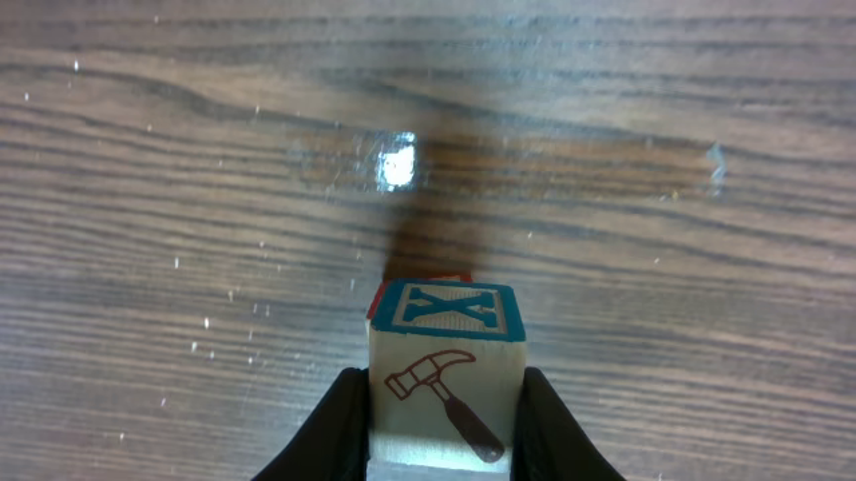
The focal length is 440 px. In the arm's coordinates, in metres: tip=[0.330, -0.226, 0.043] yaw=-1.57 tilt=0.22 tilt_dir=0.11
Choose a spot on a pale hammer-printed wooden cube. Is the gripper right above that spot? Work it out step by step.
Pale hammer-printed wooden cube: at (447, 336)
Going straight down, the gripper lands at: (424, 395)
Offset right in the image ≈ 0.005 m
Offset up in the image ≈ 0.018 m
Image right, in the arm's axes = (cos(yaw), sin(yaw)) = (cos(-1.57), sin(-1.57)) = (0.001, -1.000)
Image up, in the arm's axes = (-sin(yaw), cos(yaw)) = (1.000, 0.001)
Move = offset right × image right + offset up × image up = 0.005 × (0.001, -1.000) + 0.018 × (1.000, 0.001) = (0.018, -0.005) m
New position = tip + move = (0.330, -0.226) + (0.018, -0.005) = (0.348, -0.231) m
Distance to move = √(0.018² + (-0.005)²) = 0.019 m
Lined up (within 0.02 m)? 0.019 < 0.02, so yes
